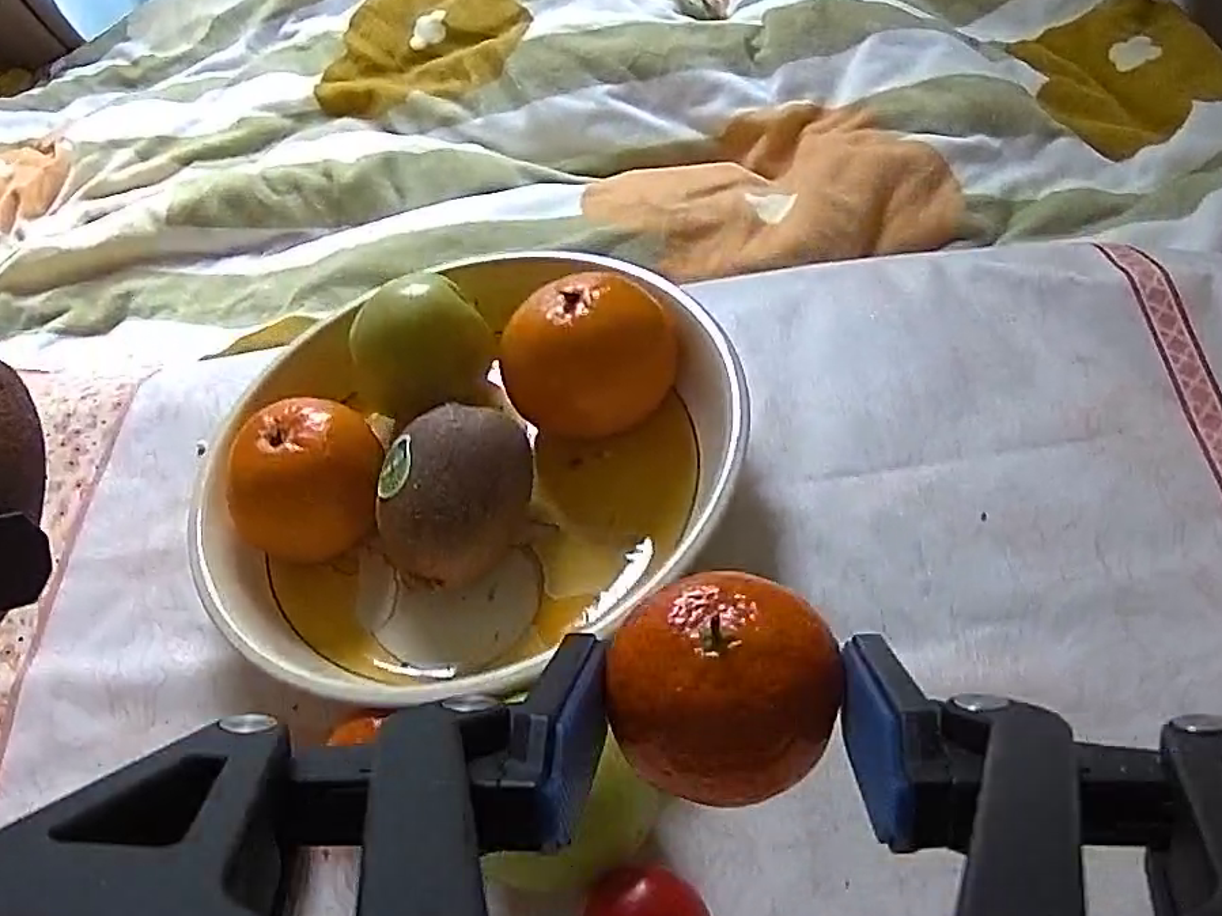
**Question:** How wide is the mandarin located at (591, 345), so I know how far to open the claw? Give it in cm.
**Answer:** 6.2

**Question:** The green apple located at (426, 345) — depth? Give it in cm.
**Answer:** 35.7

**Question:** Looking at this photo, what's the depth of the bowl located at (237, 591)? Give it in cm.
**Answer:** 31.3

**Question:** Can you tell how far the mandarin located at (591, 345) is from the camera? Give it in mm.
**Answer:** 339

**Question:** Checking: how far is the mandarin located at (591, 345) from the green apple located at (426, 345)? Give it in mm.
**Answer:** 66

